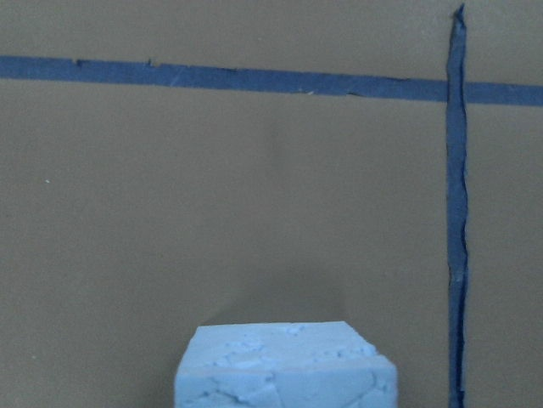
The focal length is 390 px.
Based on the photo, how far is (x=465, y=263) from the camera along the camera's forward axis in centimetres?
17.3

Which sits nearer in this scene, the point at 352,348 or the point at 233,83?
the point at 352,348

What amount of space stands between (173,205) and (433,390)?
136 millimetres

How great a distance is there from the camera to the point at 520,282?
17.4 cm

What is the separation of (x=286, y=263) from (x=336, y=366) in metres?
0.061

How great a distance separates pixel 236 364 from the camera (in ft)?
0.378

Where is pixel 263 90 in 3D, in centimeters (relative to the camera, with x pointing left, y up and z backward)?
(0.4, 5.0, -17.1)

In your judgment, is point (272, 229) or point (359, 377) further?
point (272, 229)

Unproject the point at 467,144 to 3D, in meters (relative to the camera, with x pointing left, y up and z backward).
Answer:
(-0.088, 0.027, -0.176)

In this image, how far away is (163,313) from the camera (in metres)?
0.163

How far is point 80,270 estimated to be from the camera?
162 millimetres

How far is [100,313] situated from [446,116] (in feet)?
0.560

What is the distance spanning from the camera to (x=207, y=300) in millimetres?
164

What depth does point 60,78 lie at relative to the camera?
6.52 inches

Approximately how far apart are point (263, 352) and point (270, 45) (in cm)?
12.6

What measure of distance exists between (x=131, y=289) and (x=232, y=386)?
7.5cm

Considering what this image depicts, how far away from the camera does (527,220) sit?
176 millimetres

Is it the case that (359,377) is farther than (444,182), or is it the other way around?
(444,182)

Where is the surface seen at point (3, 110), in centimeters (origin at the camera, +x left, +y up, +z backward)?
(11.1, 4.0, -16.3)

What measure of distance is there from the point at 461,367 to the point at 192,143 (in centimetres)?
15.0

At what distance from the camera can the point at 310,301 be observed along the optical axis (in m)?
0.167
